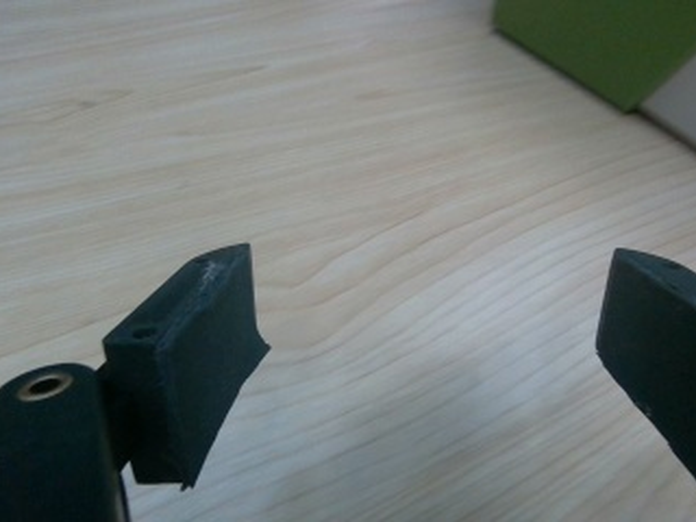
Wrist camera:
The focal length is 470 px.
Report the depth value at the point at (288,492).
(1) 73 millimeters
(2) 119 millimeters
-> (2) 119 millimeters
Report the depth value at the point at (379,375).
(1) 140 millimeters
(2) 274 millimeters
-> (1) 140 millimeters
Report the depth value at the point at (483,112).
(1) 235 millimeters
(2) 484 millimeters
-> (1) 235 millimeters
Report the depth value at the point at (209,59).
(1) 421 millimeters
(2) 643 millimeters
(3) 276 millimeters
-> (3) 276 millimeters
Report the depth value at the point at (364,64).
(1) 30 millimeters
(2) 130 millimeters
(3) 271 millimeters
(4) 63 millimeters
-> (3) 271 millimeters
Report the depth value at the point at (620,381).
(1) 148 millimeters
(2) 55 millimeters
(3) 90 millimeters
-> (3) 90 millimeters
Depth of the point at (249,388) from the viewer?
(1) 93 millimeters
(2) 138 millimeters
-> (2) 138 millimeters
